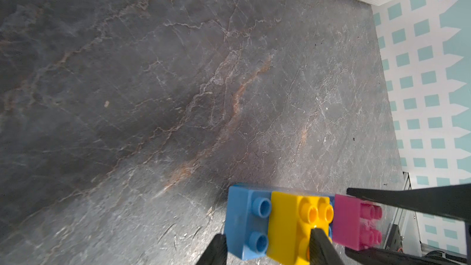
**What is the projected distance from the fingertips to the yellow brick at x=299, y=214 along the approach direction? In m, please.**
Roughly 0.009 m.

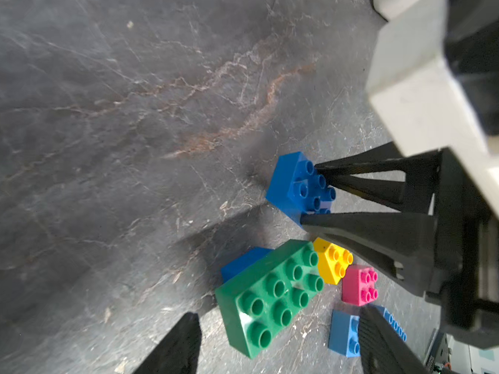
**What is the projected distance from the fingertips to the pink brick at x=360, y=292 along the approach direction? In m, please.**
Roughly 0.108 m.

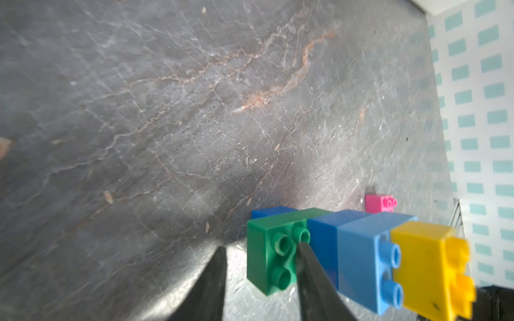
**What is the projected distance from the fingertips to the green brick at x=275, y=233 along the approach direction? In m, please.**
Roughly 0.006 m.

